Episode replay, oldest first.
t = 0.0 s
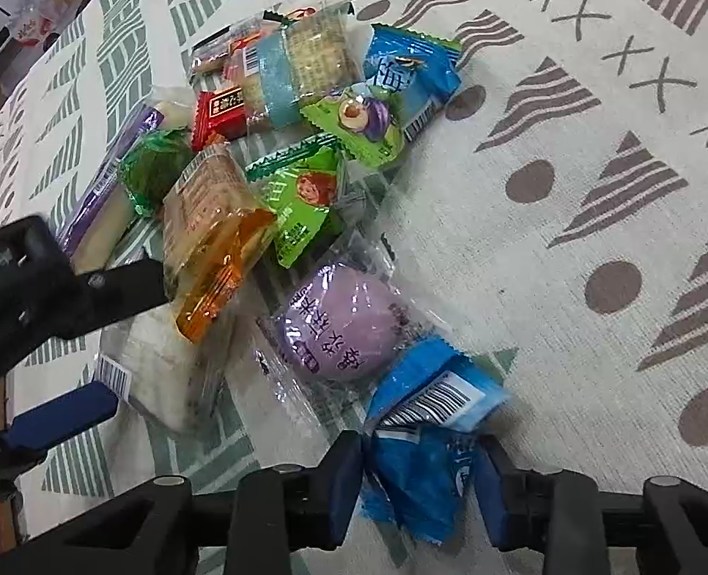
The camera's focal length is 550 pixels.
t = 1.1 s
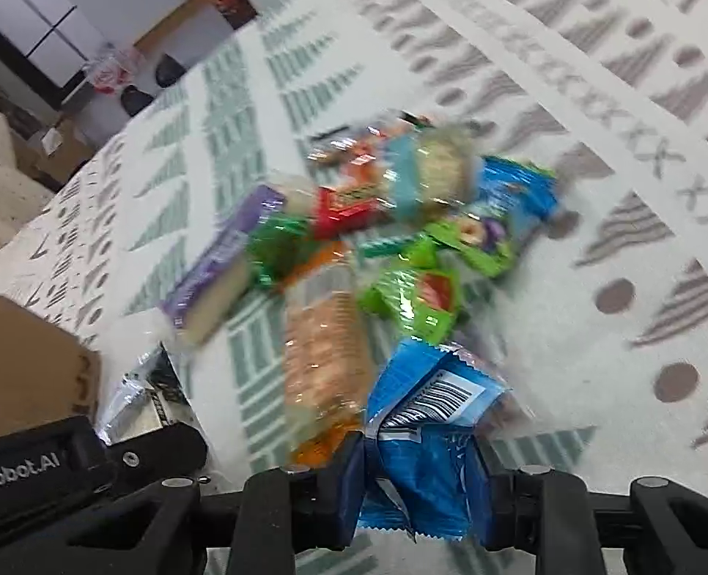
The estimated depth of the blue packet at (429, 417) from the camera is 13 cm.
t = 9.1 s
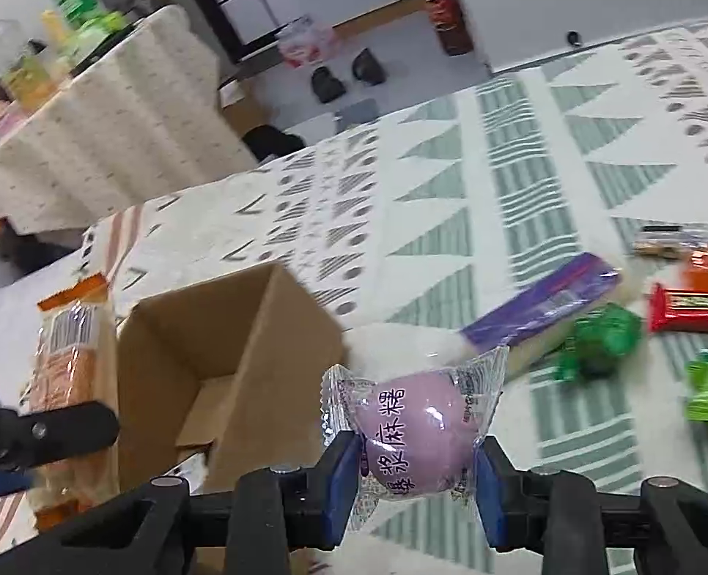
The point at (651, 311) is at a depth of 29 cm.
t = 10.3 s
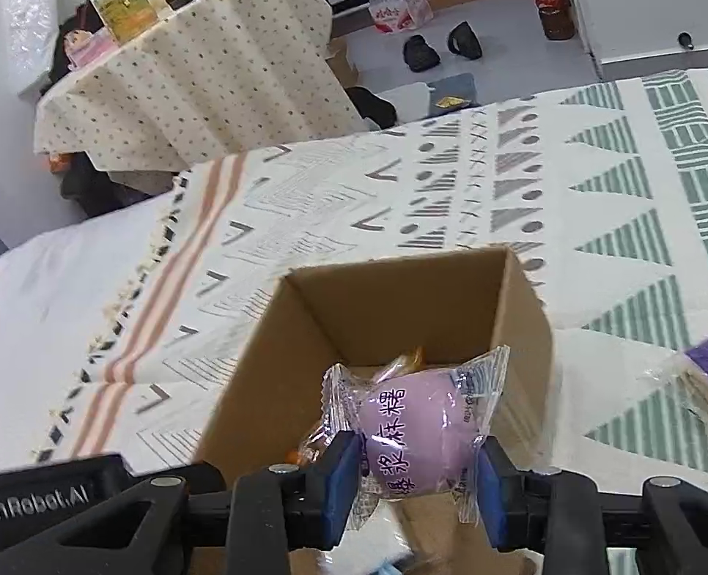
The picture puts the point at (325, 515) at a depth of 9 cm.
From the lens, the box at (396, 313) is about 34 cm away.
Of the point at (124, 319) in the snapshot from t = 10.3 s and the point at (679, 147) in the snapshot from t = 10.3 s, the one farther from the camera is the point at (124, 319) in the snapshot from t = 10.3 s.
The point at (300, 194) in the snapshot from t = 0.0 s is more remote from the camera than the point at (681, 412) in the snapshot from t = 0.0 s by 7 cm.
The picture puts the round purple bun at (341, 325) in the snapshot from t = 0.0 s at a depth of 17 cm.
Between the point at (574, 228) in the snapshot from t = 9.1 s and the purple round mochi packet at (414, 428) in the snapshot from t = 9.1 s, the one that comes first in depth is the purple round mochi packet at (414, 428) in the snapshot from t = 9.1 s.
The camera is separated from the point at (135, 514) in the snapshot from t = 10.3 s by 8 cm.
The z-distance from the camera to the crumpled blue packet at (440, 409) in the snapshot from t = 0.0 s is 13 cm.
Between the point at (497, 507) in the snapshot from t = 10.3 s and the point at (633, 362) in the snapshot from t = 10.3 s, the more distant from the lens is the point at (633, 362) in the snapshot from t = 10.3 s.
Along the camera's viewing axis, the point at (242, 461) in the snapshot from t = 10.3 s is 30 cm out.
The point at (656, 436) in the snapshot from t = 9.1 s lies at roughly 25 cm from the camera.
